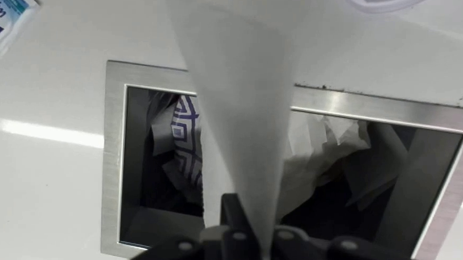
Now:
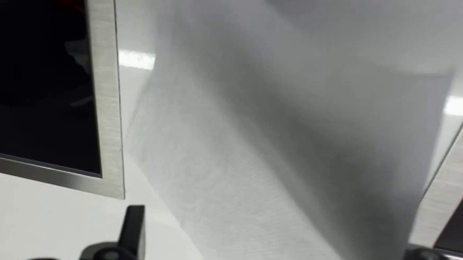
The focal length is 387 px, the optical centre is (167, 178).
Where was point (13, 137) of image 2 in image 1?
out of view
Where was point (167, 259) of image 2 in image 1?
out of view
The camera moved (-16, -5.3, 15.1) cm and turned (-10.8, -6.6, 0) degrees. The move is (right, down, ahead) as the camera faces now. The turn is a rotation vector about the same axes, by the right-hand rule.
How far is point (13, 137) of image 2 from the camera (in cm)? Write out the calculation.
In image 1: out of view, so can't triangulate
Depth by eye ≈ 29.7 cm
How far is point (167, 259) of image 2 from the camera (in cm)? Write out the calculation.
In image 1: out of view, so can't triangulate
Depth by eye ≈ 30.7 cm
